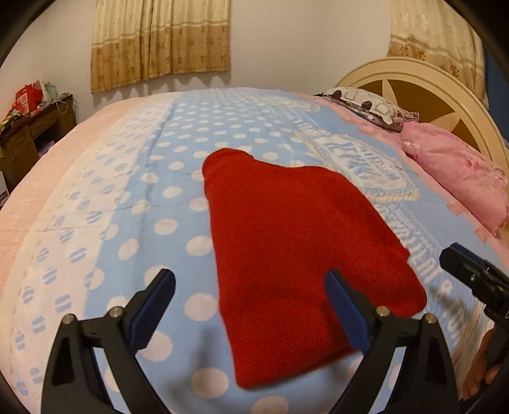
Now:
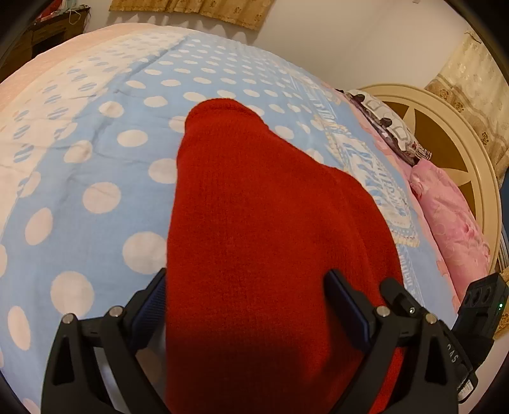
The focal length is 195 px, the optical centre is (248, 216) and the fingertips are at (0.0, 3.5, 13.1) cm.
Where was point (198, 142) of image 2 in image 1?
[212, 183]
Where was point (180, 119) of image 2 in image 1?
[198, 172]
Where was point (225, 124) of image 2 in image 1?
[223, 169]
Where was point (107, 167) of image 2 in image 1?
[163, 210]
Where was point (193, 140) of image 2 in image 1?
[209, 183]
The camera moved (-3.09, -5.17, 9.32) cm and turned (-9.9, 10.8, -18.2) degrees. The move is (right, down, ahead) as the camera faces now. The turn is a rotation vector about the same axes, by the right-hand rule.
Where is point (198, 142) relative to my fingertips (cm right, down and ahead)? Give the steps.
Match in image 1: (212, 183)
Lens distortion: too large to triangulate
Estimated depth ≈ 12.1 cm
Right of the camera ≈ -3.4 cm
Down from the camera ≈ -5.0 cm
From the fingertips = (right, down, depth) - fingertips = (-3.4, -5.0, 12.1) - (0.0, 3.5, 13.1) = (-3.4, -8.5, -1.0) cm
Between the fingers? no
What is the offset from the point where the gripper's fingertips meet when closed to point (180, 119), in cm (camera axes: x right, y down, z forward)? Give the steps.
Match in image 1: (198, 172)
Lens distortion: too large to triangulate
Estimated depth ≈ 19.1 cm
Right of the camera ≈ -7.7 cm
Down from the camera ≈ -10.9 cm
From the fingertips = (right, down, depth) - fingertips = (-7.7, -10.9, 19.1) - (0.0, 3.5, 13.1) = (-7.7, -14.4, 6.0) cm
Between the fingers? no
